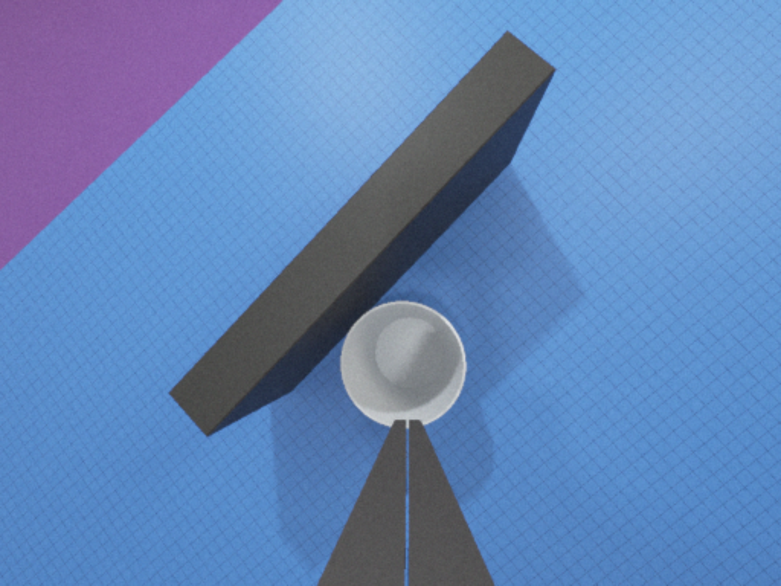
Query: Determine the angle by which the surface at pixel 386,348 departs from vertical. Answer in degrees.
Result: 90
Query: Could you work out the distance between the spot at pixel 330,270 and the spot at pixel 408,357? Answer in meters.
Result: 0.123
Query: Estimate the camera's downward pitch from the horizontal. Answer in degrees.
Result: 82
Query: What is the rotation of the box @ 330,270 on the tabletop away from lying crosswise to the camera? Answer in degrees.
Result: 46
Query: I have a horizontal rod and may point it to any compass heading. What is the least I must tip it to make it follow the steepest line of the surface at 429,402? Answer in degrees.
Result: 82
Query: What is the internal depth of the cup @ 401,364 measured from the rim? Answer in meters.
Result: 0.063
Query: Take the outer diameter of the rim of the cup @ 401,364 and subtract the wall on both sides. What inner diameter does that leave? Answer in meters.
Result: 0.070
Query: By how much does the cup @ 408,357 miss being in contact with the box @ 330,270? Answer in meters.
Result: 0.008
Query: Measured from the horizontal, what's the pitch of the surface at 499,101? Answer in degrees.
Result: 0
